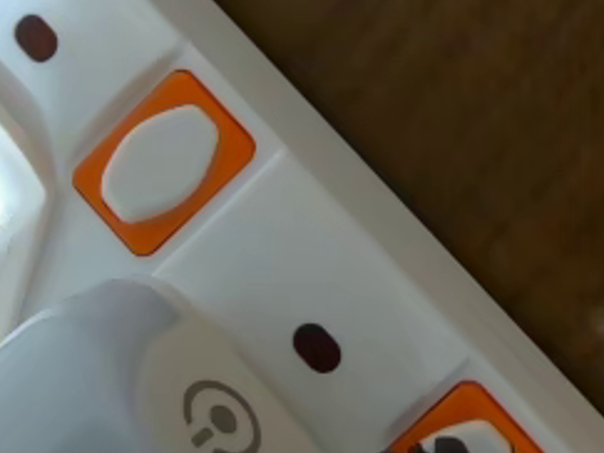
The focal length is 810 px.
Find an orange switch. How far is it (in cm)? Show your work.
Location: (177, 150)
Endpoints: (105, 222), (221, 105)
Apparent span = √((221 - 105)² + (222 - 105)²) = 165 px
True span ≈ 2.1 cm
Depth = focal length × true span / apparent span = 810 × 2.1 / 165 = 10.3 cm
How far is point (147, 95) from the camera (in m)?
0.103
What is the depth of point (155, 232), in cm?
10.3
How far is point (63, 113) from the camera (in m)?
0.103
